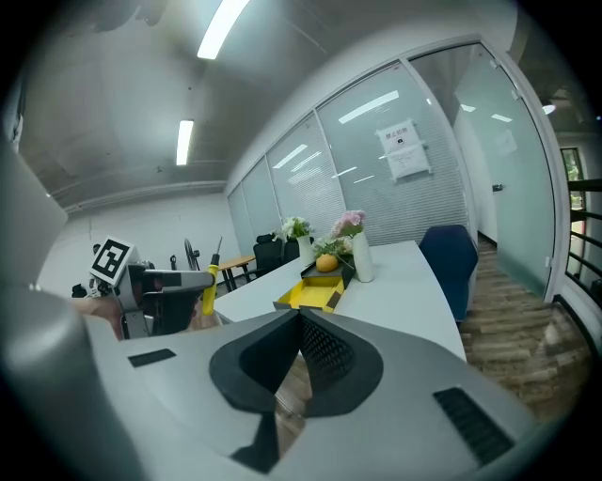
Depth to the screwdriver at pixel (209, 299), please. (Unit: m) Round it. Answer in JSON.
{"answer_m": 0.2}
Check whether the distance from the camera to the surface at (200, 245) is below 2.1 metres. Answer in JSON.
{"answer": false}
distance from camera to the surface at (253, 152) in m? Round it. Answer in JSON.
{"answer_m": 2.4}
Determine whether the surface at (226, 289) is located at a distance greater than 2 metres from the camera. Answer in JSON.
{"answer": true}
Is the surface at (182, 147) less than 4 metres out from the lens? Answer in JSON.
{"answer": true}
